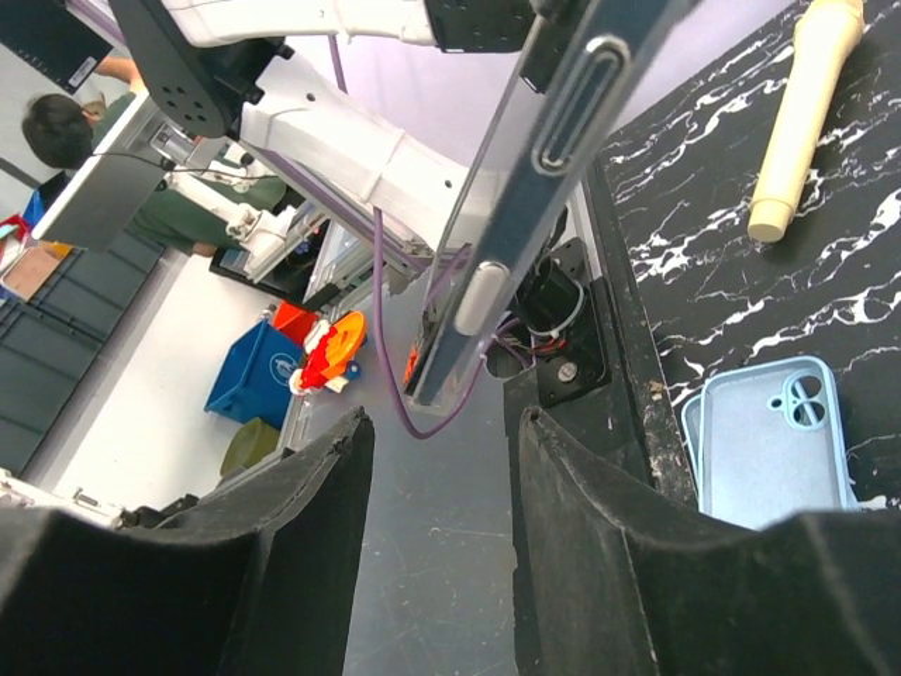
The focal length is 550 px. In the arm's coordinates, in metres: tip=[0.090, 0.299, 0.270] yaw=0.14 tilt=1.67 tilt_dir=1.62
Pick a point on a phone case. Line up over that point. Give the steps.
Phone case: at (770, 451)
Going straight down, the gripper lands at: (791, 662)
Gap right in the picture ~ 0.040 m (measured parallel to the ground, though from here the point appears left of the landing spot)
Gap up in the picture ~ 0.099 m
Picture right, in the arm's axes = (cos(yaw), sin(yaw)) = (cos(0.14), sin(0.14)) = (0.990, 0.140)
Picture up, in the arm's axes = (-sin(yaw), cos(yaw)) = (-0.140, 0.990)
Move = gap right * picture right + gap up * picture up = 0.040 * (0.990, 0.140) + 0.099 * (-0.140, 0.990) = (0.026, 0.104) m
New position = tip + move = (0.090, 0.299) + (0.026, 0.104) = (0.116, 0.403) m
Length of the move = sqrt(0.026**2 + 0.104**2) = 0.107 m
Lined up before the move (within 0.02 m)? 0.107 >= 0.02, so no
